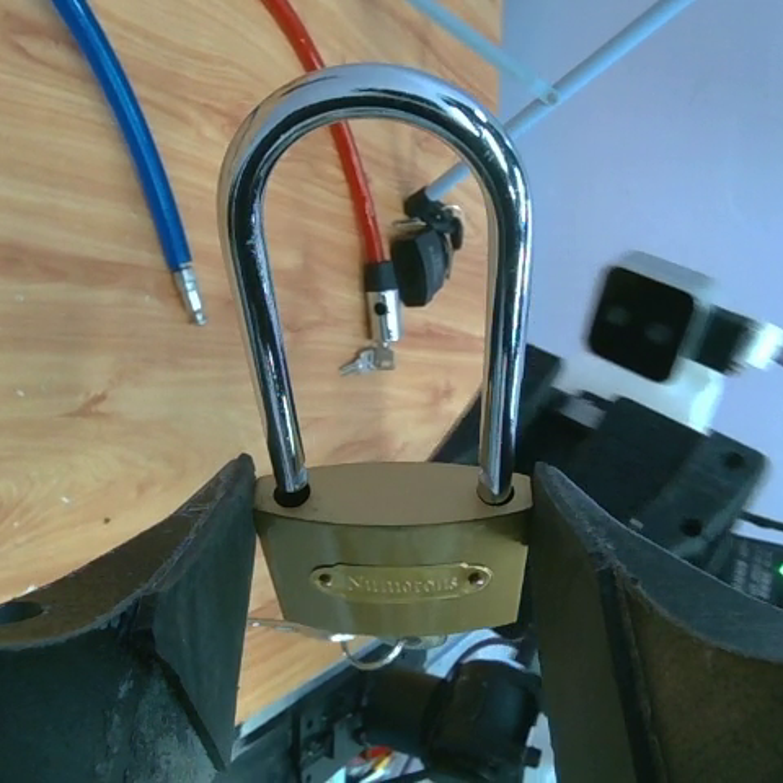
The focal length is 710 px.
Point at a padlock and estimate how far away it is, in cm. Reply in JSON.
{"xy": [393, 547], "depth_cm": 13.0}
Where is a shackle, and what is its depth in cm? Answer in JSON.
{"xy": [369, 90], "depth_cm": 10.2}
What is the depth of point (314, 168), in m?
0.476
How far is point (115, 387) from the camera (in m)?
0.343
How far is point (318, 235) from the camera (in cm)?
48.6
